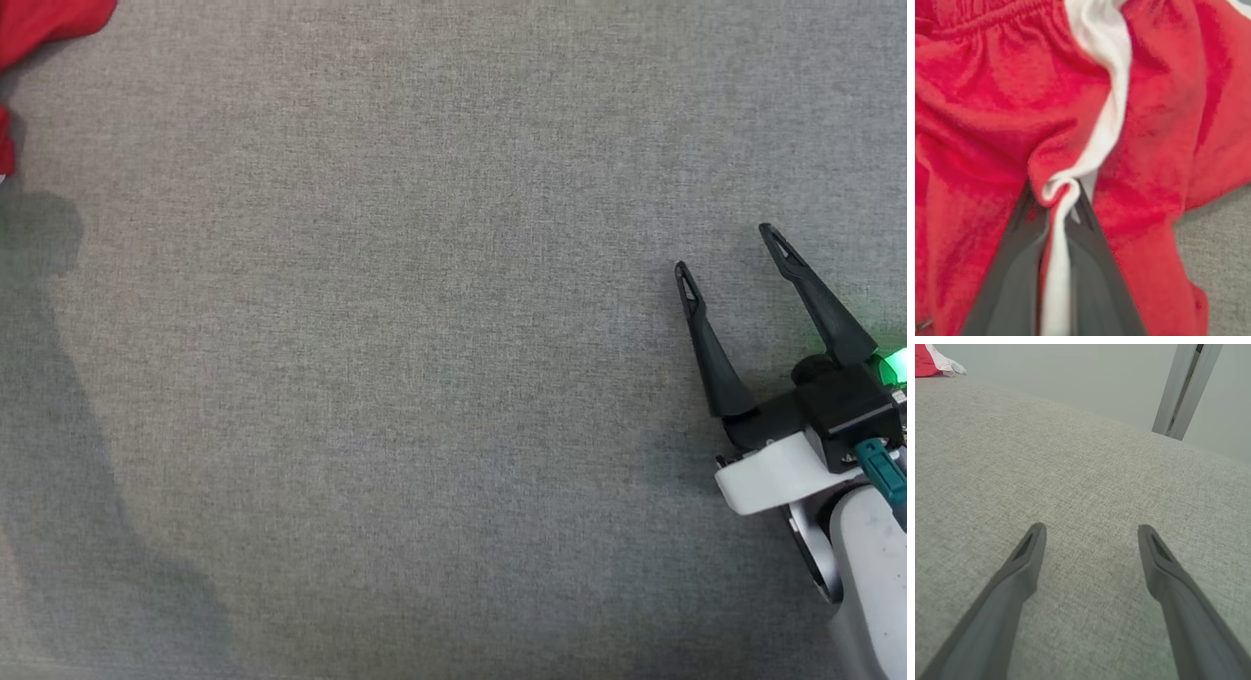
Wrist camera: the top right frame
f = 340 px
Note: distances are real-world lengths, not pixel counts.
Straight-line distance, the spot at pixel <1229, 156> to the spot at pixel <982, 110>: 89 millimeters.
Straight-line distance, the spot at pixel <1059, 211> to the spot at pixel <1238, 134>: 80 millimeters.
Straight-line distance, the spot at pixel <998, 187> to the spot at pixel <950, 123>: 23 millimeters.
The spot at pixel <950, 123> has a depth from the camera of 94 millimeters.
